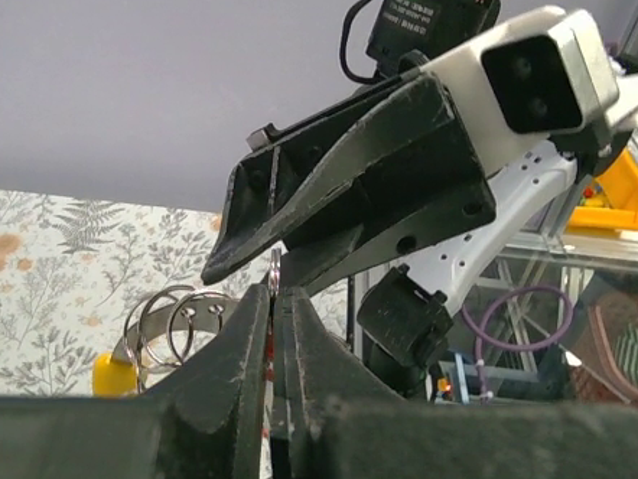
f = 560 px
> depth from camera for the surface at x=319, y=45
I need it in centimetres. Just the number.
72
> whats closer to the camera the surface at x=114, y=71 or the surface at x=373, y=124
surface at x=373, y=124
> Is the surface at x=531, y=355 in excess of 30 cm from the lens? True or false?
true
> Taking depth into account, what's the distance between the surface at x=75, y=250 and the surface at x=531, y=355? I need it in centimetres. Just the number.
61
